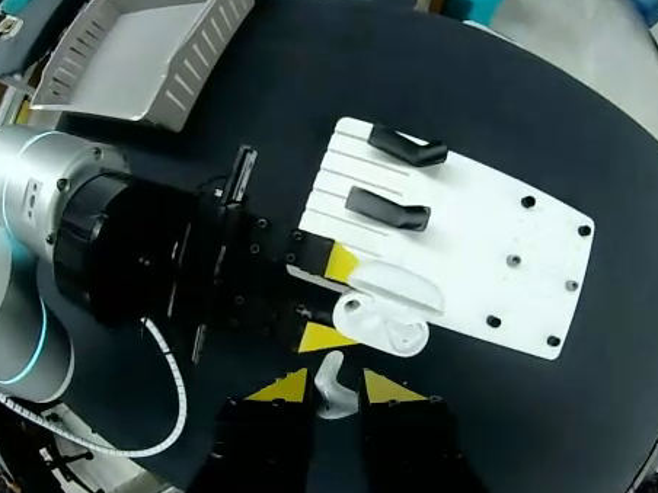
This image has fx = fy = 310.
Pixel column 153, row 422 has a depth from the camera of 303 mm.
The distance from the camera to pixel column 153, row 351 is 306 mm.
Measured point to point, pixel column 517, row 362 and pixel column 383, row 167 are 240 mm apart.
